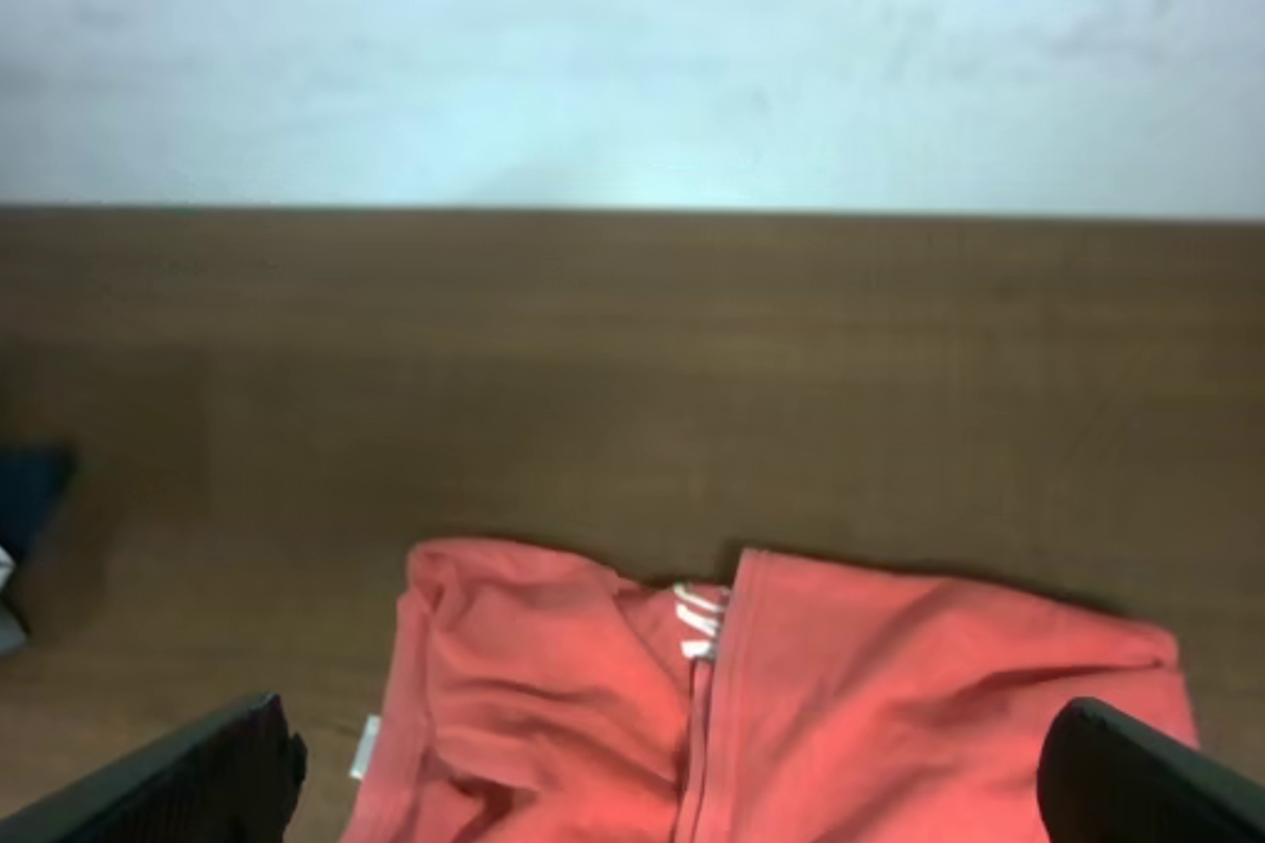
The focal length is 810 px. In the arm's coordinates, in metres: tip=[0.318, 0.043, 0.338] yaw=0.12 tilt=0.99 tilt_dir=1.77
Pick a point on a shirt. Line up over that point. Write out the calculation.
Shirt: at (799, 717)
Going straight down, the gripper lands: below the picture
Offset right in the picture ≈ 0.027 m
Offset up in the picture ≈ 0.075 m
Picture right, in the arm's axes = (cos(yaw), sin(yaw)) = (cos(0.12), sin(0.12)) = (0.993, 0.120)
Picture up, in the arm's axes = (-sin(yaw), cos(yaw)) = (-0.120, 0.993)
Move = offset right * picture right + offset up * picture up = 0.027 * (0.993, 0.120) + 0.075 * (-0.120, 0.993) = (0.018, 0.078) m
Goal = tip + move = (0.318, 0.043) + (0.018, 0.078) = (0.336, 0.121) m
Distance to move = sqrt(0.018^2 + 0.078^2) = 0.080 m
Already lined up (within 0.02 m)? 0.080 >= 0.02, so no
